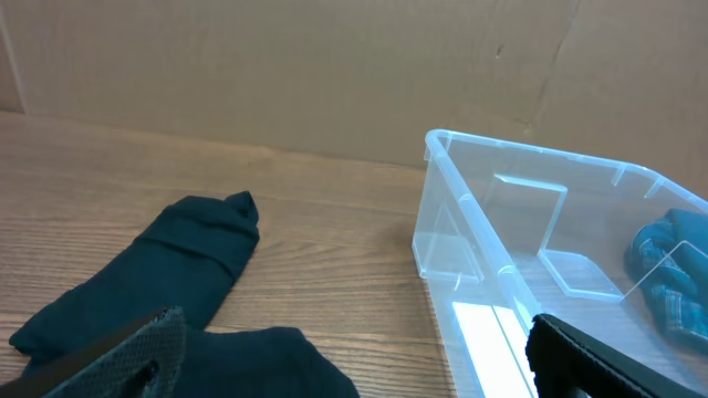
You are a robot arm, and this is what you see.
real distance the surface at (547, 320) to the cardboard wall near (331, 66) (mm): 535
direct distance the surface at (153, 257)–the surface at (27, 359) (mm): 96
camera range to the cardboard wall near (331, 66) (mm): 560
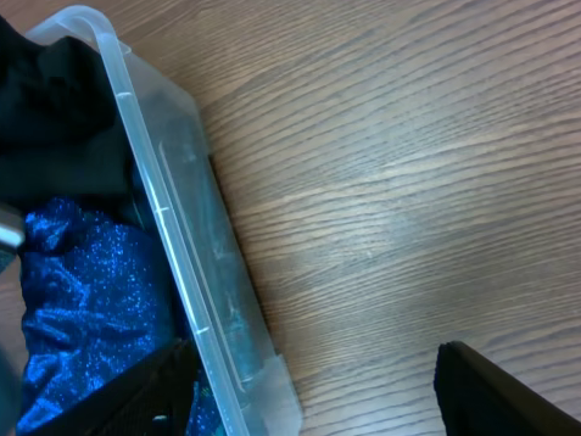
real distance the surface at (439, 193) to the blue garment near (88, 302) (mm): 282
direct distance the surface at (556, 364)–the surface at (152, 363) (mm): 343
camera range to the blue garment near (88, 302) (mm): 281
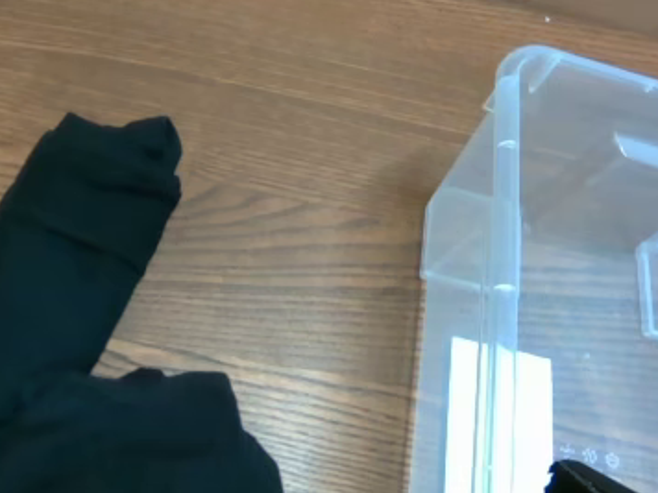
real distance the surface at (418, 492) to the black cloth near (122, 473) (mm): 175
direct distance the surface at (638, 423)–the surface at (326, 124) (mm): 302
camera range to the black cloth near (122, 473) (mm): 287
